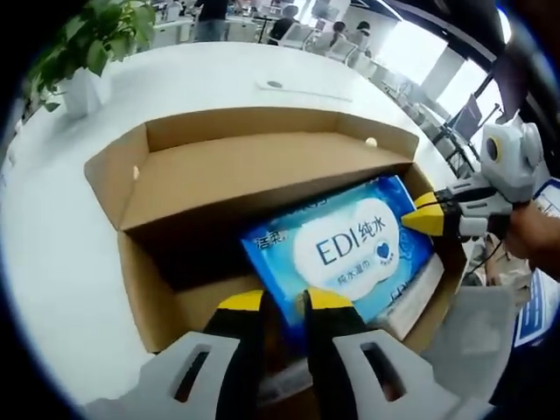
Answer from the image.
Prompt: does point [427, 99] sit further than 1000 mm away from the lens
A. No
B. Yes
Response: B. Yes

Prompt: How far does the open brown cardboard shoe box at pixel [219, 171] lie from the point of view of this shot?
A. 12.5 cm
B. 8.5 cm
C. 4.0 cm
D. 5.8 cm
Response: A. 12.5 cm

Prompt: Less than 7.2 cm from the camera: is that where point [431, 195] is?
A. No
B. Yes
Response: A. No

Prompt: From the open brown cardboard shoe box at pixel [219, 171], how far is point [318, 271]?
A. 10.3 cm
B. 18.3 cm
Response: A. 10.3 cm

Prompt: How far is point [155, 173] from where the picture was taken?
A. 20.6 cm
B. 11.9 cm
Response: B. 11.9 cm

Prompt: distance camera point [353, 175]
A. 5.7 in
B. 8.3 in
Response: A. 5.7 in

